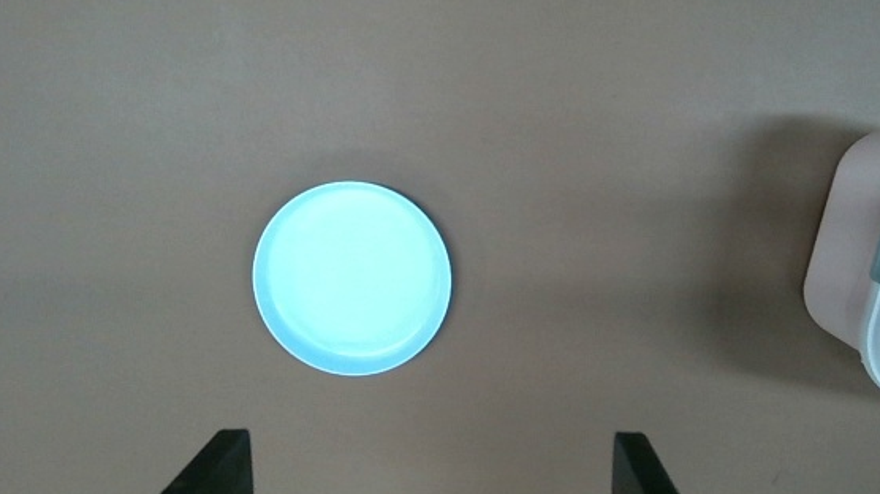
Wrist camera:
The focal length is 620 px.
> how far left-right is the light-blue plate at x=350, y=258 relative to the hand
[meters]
left 0.105
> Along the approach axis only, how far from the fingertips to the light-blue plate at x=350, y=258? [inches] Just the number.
16.7
